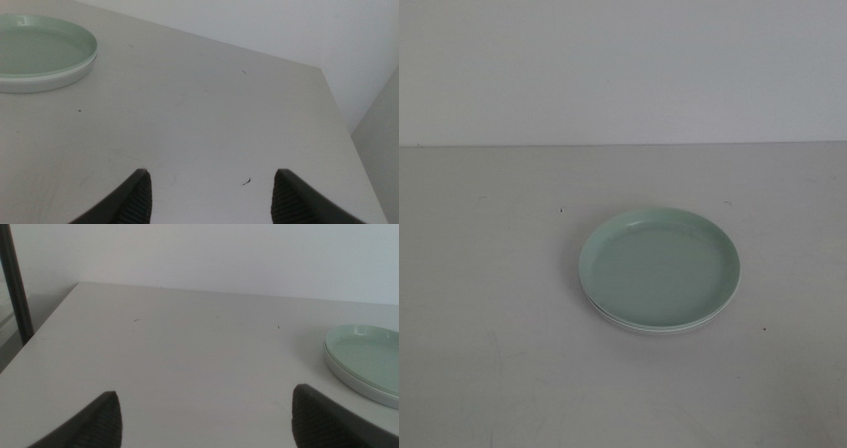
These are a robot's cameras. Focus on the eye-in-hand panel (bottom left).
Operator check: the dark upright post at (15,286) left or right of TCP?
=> left
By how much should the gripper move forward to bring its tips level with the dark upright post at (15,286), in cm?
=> 32.4 cm
